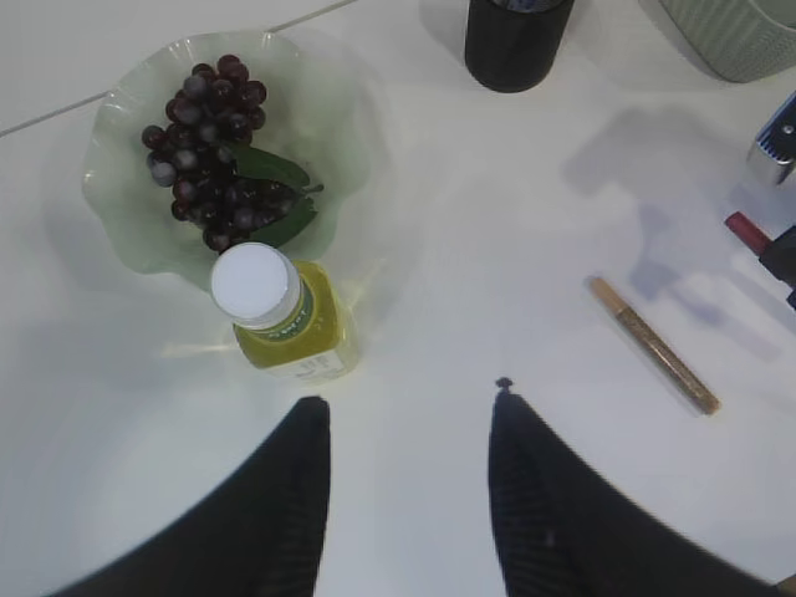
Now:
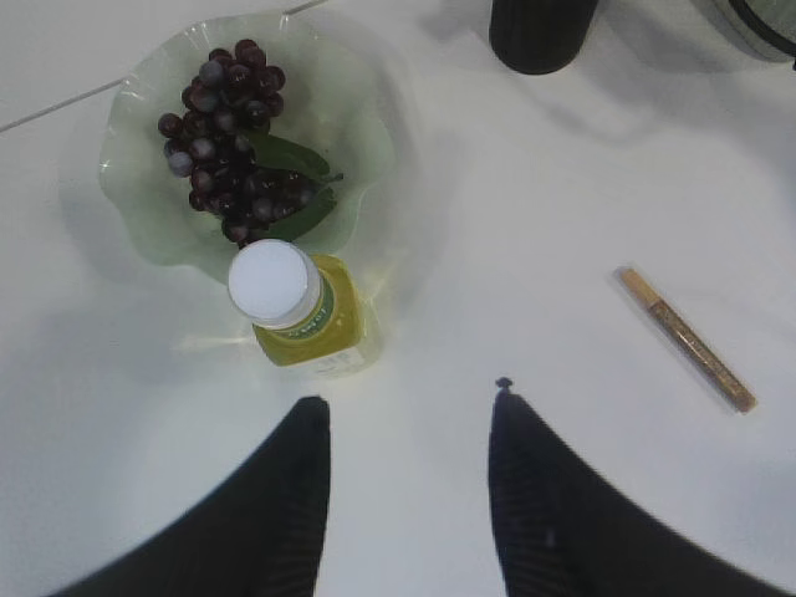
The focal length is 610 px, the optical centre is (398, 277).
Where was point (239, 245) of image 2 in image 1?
[221, 252]
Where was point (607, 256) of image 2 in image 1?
[577, 266]
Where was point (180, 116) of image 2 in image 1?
[164, 128]
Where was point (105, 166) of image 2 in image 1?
[88, 176]
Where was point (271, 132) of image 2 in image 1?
[253, 144]
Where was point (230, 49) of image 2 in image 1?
[213, 64]
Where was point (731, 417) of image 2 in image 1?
[697, 419]
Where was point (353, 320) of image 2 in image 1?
[332, 323]
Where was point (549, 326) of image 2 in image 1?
[522, 332]
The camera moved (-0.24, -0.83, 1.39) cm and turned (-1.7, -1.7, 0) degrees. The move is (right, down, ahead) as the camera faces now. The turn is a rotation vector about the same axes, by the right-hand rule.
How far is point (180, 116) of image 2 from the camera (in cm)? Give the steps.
Match in image 1: (164, 128)
Lens distortion: small
Without the rotation = (164, 128) rotated by (1.7, 1.7, 0) degrees = (183, 110)
Parallax in y = 110 − 116 = -6 px, too small to triangulate
Depth ≈ 49.1 cm
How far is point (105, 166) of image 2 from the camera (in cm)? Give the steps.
Match in image 1: (88, 176)
Lens distortion: small
Without the rotation = (88, 176) rotated by (1.7, 1.7, 0) degrees = (109, 159)
Parallax in y = 159 − 166 = -7 px, too small to triangulate
Depth ≈ 46.8 cm
